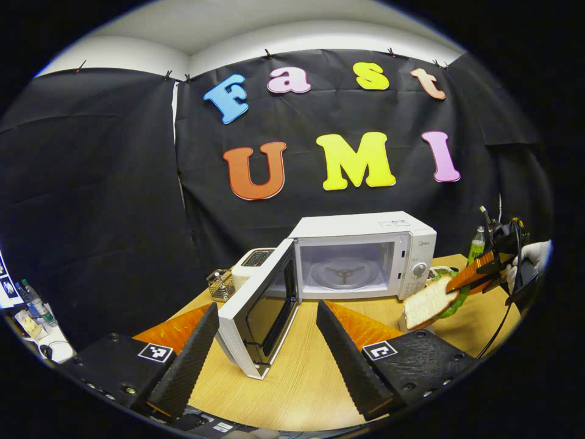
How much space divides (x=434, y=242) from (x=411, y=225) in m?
0.093

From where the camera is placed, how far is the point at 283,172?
34.81 inches

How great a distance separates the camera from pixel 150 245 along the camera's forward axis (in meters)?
0.729

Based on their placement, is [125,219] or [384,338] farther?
[125,219]

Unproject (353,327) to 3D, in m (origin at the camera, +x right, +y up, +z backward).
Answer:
(0.040, -0.075, -0.100)

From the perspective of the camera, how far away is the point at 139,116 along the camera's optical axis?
62.3 centimetres

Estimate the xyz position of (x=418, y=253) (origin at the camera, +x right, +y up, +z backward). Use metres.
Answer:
(0.342, -0.099, -0.437)

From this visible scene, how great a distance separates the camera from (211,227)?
3.058 ft

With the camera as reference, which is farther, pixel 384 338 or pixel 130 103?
pixel 130 103

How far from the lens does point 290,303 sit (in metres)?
0.501

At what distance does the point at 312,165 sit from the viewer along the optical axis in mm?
871

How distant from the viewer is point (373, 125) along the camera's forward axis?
0.798 meters

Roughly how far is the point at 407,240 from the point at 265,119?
856mm

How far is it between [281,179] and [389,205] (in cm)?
53.0

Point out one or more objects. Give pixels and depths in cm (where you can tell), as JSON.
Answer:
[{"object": "white microwave", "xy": [364, 256], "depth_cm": 69.9}, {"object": "cluttered desk", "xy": [29, 311]}, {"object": "sandwich", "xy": [428, 302]}, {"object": "green bottle", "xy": [477, 244]}, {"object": "white toaster", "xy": [251, 262], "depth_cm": 57.3}, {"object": "wire basket", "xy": [219, 283]}]

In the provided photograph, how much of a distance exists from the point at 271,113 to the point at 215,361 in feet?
3.676

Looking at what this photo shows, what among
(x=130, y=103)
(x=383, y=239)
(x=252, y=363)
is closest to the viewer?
(x=252, y=363)

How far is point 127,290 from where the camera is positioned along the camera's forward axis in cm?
59.6
